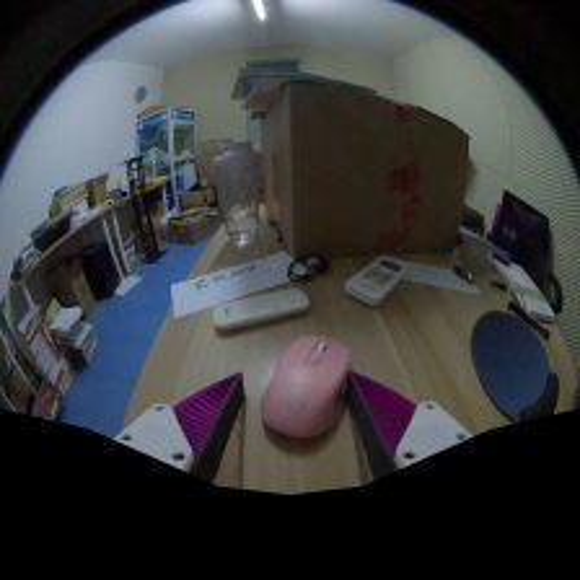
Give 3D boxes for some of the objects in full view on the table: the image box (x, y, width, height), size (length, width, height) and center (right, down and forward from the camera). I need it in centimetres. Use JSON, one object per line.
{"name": "pink computer mouse", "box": [262, 337, 88, 101], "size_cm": [7.6, 5.4, 5.2], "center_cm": [1.4, 8.3, 16.6]}

